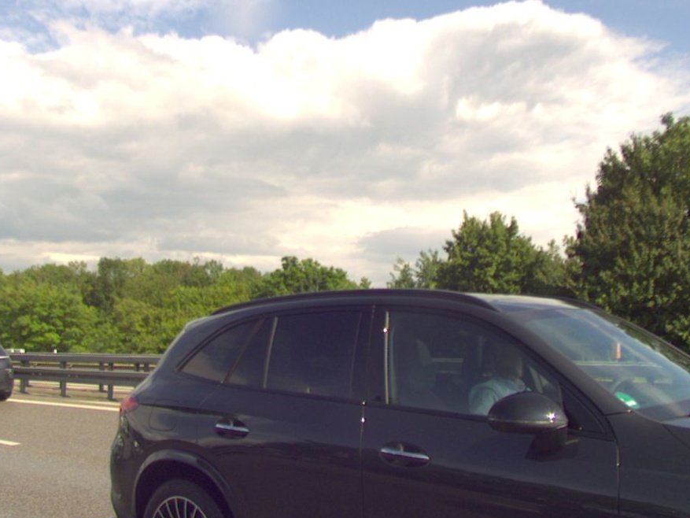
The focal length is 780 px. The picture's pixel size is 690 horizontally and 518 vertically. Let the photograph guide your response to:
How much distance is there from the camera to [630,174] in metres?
37.6

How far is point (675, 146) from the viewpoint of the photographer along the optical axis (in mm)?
35682

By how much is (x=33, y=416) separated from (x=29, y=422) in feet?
3.93

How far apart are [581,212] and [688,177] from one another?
4.55 m

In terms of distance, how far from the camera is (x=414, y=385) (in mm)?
4324

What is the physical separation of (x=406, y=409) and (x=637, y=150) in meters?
39.2

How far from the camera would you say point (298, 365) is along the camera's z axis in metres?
4.58

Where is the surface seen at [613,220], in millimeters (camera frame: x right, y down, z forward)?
(11725, -1562, 35540)

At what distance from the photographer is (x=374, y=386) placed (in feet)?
12.9

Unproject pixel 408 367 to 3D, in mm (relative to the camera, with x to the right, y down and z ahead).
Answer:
(355, 599, 4421)

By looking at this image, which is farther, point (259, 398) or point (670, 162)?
point (670, 162)

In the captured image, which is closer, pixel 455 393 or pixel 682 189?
pixel 455 393

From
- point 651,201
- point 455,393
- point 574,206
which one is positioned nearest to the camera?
point 455,393

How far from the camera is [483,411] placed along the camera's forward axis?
173 inches

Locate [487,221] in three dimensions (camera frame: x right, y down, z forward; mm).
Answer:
(7199, -1771, 40763)

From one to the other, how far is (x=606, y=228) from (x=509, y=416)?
31.7 meters

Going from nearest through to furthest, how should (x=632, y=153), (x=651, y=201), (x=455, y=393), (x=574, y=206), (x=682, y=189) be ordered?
(x=455, y=393) < (x=651, y=201) < (x=682, y=189) < (x=574, y=206) < (x=632, y=153)

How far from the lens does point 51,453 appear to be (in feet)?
31.1

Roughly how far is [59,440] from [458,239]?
1257 inches

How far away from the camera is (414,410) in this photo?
404cm

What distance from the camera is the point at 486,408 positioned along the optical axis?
4.32 meters

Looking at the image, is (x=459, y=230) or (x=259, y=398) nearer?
(x=259, y=398)

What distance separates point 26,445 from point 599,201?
34.4m
